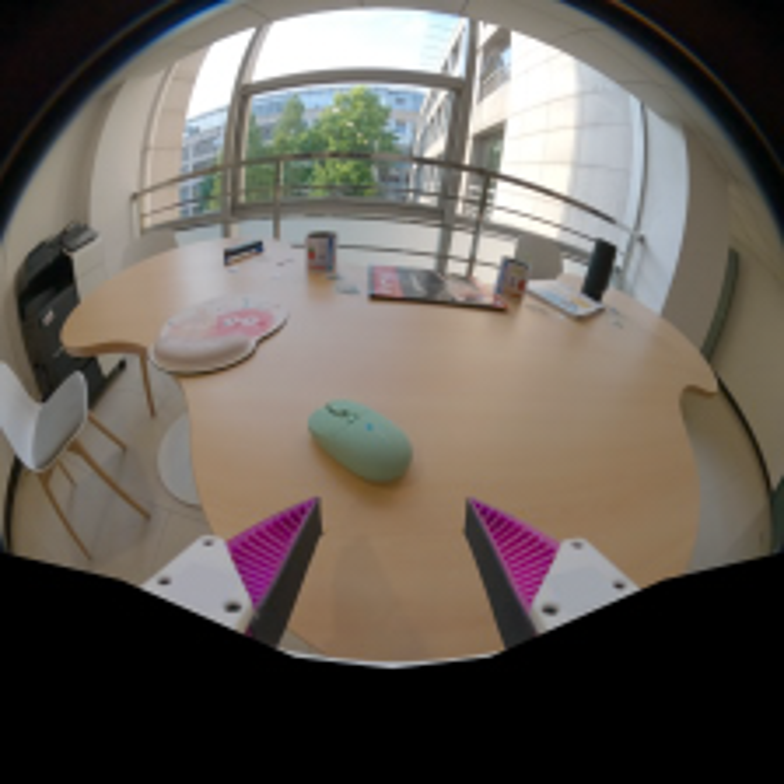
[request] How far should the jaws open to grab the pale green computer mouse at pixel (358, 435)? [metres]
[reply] Around 0.053 m, I'd say.
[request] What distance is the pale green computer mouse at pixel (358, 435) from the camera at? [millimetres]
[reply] It's 247 mm away.
